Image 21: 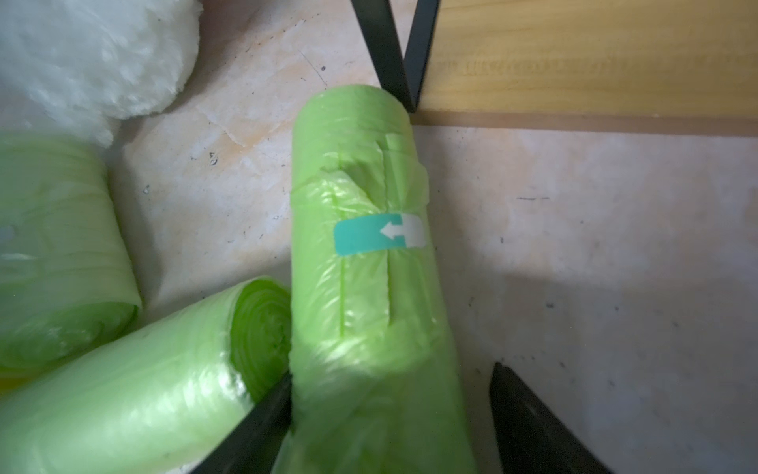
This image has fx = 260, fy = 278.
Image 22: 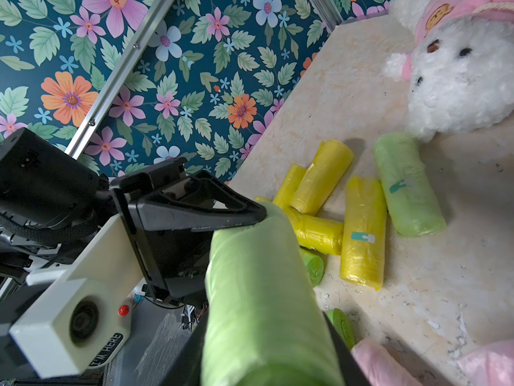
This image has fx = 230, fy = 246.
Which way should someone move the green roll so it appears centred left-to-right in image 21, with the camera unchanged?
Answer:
right
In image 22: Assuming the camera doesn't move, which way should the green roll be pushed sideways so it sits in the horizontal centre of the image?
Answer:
left
